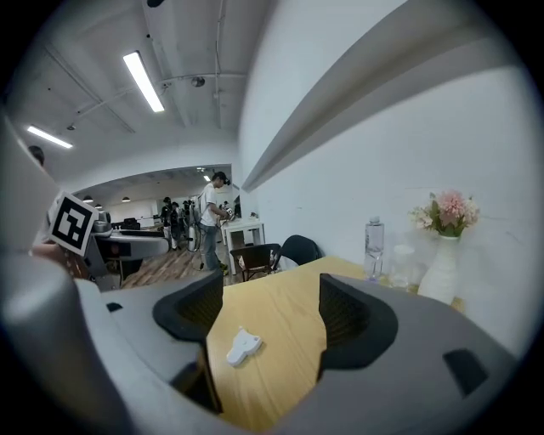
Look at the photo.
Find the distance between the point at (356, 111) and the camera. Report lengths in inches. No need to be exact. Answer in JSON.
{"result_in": 15}

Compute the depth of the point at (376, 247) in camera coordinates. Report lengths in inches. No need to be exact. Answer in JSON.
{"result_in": 13}

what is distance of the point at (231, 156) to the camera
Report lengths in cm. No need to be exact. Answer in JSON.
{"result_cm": 291}

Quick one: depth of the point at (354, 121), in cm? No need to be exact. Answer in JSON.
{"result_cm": 40}

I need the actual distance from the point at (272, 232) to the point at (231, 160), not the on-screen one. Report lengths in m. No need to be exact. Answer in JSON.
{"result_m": 2.27}

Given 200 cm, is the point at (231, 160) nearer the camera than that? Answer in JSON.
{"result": false}

